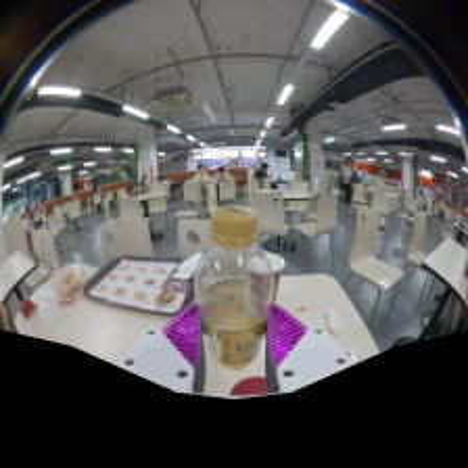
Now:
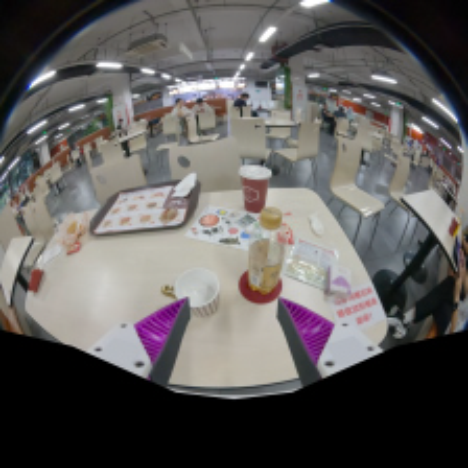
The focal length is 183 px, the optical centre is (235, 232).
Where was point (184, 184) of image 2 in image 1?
[188, 265]
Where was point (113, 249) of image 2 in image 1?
[103, 319]
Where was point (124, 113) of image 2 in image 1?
[148, 170]
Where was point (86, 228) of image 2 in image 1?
[82, 285]
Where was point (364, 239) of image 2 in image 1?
[383, 310]
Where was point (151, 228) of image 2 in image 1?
[144, 309]
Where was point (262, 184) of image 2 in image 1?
[272, 277]
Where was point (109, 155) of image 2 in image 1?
[127, 211]
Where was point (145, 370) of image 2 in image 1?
on the gripper
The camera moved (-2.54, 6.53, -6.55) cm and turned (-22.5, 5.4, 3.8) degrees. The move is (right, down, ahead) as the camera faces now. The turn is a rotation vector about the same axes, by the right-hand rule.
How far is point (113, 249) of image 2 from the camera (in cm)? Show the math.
Match in image 1: (103, 319)
Lens distortion: too large to triangulate
Estimated depth ≈ 45.3 cm
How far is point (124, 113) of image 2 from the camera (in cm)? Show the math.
Match in image 1: (148, 170)
Lens distortion: too large to triangulate
Estimated depth ≈ 449.8 cm
